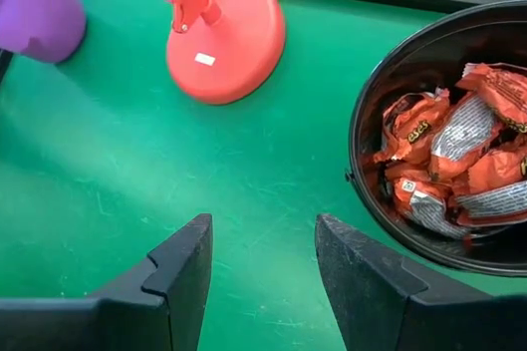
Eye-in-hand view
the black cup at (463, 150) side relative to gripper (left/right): Right.
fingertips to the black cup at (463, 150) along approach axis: 12.7 centimetres.
